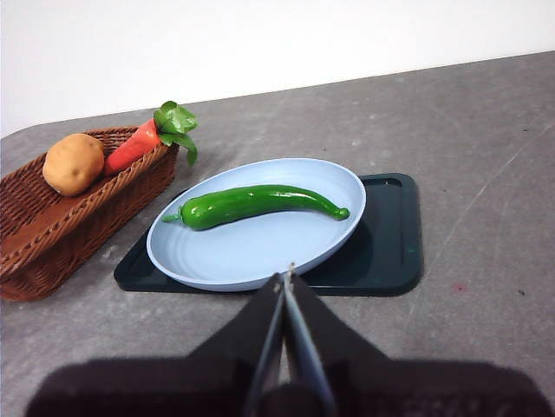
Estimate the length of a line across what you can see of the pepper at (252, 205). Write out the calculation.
True size ≈ 14.3 cm
Edges: (179, 211), (328, 200)
Size in pixels = √((328 - 179)² + (211 - 200)²) = 149 px
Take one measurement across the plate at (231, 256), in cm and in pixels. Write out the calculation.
True size ≈ 18.8 cm
Edges: (151, 260), (364, 188)
Size in pixels = √((364 - 151)² + (260 - 188)²) = 225 px
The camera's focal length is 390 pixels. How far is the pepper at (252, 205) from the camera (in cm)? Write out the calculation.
Distance = focal length · true size / size in pixels = 390 · 14.3 / 149 = 37.4 cm
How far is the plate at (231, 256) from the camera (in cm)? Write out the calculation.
Distance = focal length · true size / size in pixels = 390 · 18.8 / 225 = 32.6 cm
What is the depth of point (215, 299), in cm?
31.3
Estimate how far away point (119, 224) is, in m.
0.432
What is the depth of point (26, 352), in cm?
30.6
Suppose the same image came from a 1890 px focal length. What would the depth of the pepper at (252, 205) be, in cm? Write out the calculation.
Distance = focal length · true size / size in pixels = 1890 · 14.3 / 149 = 181.4 cm
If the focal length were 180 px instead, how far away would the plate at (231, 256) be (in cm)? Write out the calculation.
Distance = focal length · true size / size in pixels = 180 · 18.8 / 225 = 15.0 cm
